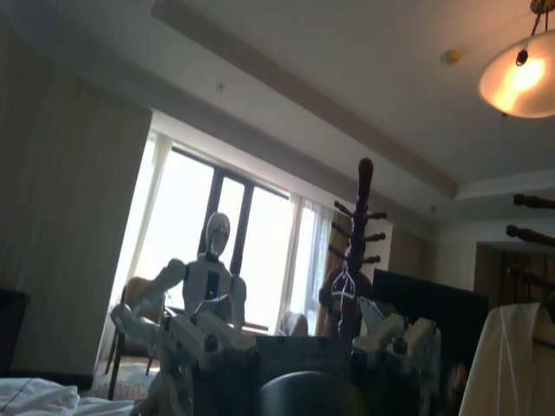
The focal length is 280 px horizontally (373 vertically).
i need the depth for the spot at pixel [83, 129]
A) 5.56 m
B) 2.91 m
B) 2.91 m
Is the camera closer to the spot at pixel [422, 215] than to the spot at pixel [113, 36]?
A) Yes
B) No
B) No
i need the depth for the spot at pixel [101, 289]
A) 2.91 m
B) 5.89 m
A) 2.91 m
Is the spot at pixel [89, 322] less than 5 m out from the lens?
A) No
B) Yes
B) Yes
